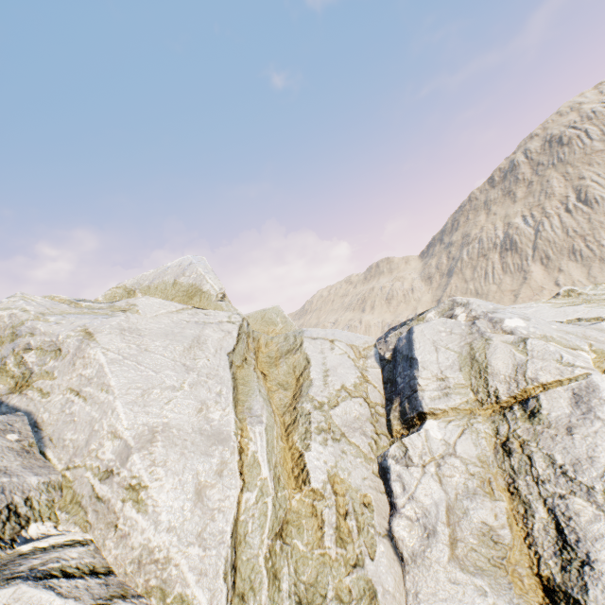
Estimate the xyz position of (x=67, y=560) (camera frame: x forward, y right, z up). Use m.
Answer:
(4.27, -3.31, -3.63)

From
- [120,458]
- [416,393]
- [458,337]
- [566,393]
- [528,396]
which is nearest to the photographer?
[120,458]

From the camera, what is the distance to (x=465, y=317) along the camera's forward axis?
970 centimetres

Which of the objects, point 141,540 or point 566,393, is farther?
point 566,393

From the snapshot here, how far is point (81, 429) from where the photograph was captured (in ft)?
18.8

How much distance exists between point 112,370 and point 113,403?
34.7 inches

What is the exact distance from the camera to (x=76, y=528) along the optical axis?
15.8ft

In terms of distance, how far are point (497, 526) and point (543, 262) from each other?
63.9 meters

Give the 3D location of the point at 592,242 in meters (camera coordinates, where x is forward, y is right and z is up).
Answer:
(49.06, 46.99, 9.74)

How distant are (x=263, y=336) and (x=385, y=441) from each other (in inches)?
205

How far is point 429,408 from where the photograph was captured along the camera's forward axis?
7.66 m

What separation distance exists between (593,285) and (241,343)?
24.5 meters

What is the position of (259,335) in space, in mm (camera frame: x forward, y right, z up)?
(10820, -1539, -1167)

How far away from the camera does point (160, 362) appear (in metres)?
7.16

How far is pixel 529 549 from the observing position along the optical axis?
524 cm

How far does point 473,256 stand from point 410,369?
74.2m

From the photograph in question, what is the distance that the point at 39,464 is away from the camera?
5.44 m

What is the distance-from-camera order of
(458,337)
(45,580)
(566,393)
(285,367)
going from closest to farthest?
1. (45,580)
2. (566,393)
3. (458,337)
4. (285,367)

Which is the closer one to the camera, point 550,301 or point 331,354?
point 331,354

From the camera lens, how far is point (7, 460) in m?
5.32

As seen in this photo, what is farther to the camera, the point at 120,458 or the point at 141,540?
the point at 120,458

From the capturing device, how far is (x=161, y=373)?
6895 mm

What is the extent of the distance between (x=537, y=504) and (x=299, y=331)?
7505 mm
